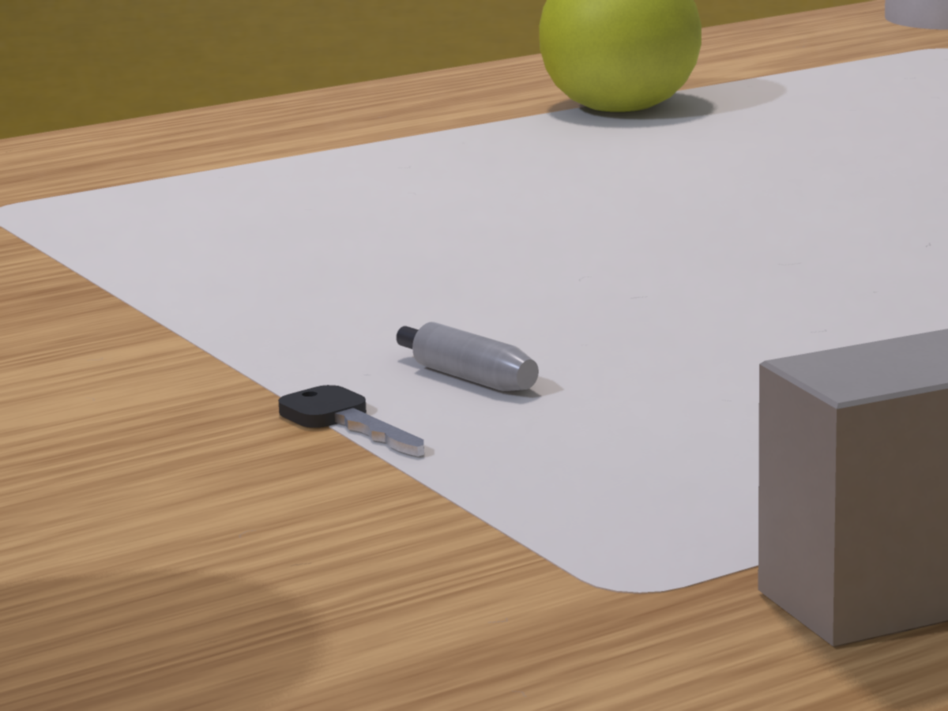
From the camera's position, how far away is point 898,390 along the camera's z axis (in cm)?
44.9

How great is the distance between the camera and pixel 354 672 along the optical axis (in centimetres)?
45.7

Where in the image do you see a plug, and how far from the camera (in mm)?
(470,356), 606 mm

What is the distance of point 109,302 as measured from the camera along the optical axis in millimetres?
691

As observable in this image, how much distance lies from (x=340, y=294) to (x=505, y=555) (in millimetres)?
198

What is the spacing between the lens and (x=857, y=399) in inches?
17.53

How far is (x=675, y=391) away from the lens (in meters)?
0.60

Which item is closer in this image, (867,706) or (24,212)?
(867,706)

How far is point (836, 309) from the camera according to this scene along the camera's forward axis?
661 millimetres

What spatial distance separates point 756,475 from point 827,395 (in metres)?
0.10

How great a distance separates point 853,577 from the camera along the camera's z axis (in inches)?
17.94

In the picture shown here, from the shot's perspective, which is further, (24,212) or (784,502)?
(24,212)

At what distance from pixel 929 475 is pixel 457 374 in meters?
0.18

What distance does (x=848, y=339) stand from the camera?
0.64m

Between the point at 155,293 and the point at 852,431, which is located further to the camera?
the point at 155,293

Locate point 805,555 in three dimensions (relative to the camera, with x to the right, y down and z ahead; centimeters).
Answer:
(6.5, 3.9, 46.3)

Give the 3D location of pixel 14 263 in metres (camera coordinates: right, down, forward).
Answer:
(-0.142, -0.028, 0.734)

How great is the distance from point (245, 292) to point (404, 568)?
0.685ft
